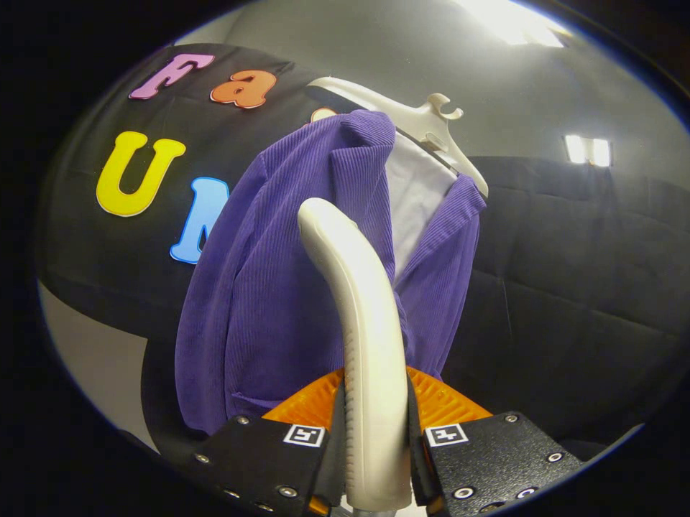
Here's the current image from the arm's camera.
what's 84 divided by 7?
84 divided by 7 is 12.
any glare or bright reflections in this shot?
yes, bright light spots at upper right
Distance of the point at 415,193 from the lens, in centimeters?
28.0 cm.
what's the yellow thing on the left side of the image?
a letter U
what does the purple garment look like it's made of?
It looks like ribbed corduroy fabric.
